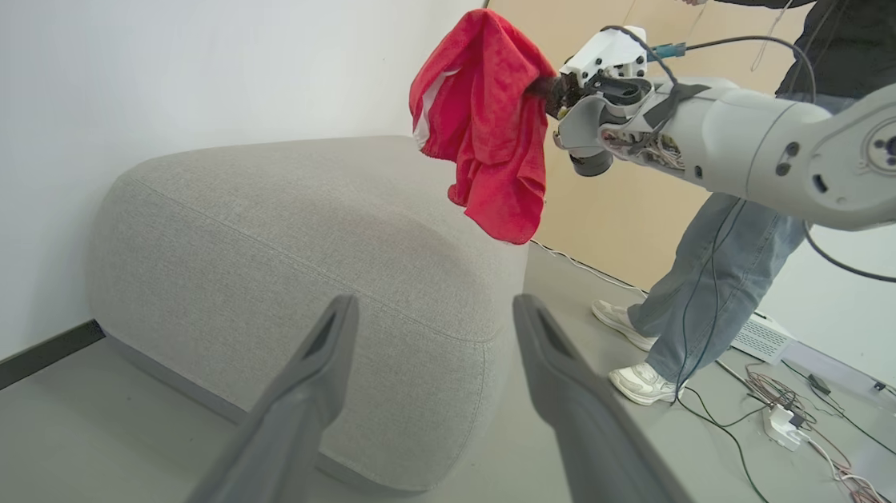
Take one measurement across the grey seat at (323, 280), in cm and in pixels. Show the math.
Physical size ≈ 51.5 cm
Edge pixels: (126, 172), (503, 379)
Apparent size = √((503 − 126)² + (379 − 172)²) = 430 px
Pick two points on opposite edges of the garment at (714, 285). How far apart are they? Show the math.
Physical size ≈ 25.7 cm
Edge pixels: (675, 257), (752, 313)
Apparent size = √((752 − 675)² + (313 − 257)²) = 95 px
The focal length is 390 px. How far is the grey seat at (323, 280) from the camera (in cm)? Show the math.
Distance = focal length × physical size / apparent size = 390 × 51.5 / 430 = 46.7 cm
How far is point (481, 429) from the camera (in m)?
0.461
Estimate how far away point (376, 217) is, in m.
0.524
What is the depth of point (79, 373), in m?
0.556
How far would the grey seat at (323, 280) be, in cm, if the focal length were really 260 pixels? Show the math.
Distance = focal length × physical size / apparent size = 260 × 51.5 / 430 = 31.1 cm
